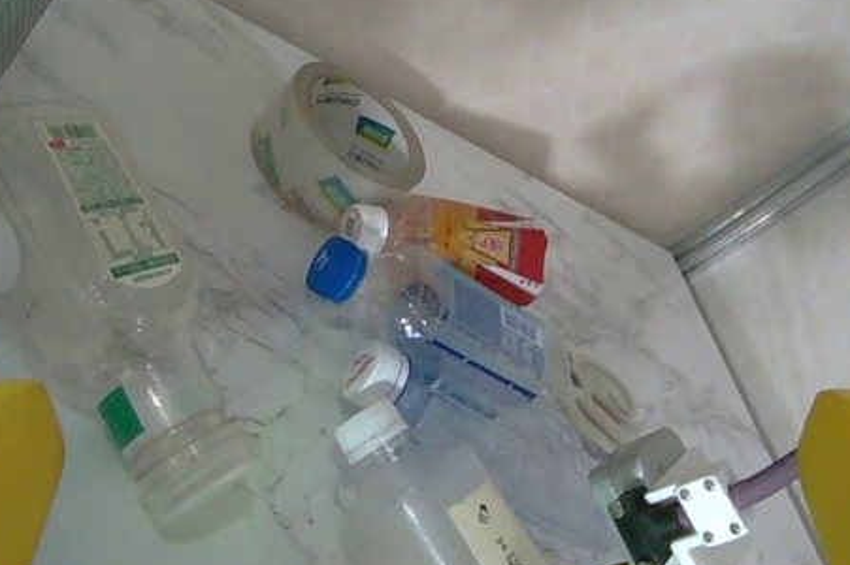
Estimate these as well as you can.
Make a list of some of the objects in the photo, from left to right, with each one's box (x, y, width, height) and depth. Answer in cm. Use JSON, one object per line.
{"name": "clear tape roll", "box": [251, 62, 175, 164], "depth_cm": 41.9}
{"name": "clear plastic bottle", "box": [307, 237, 262, 183], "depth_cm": 39.2}
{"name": "clear plastic bottle", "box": [337, 194, 211, 113], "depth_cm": 45.2}
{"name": "clear plastic bottle", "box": [343, 341, 273, 209], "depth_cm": 44.9}

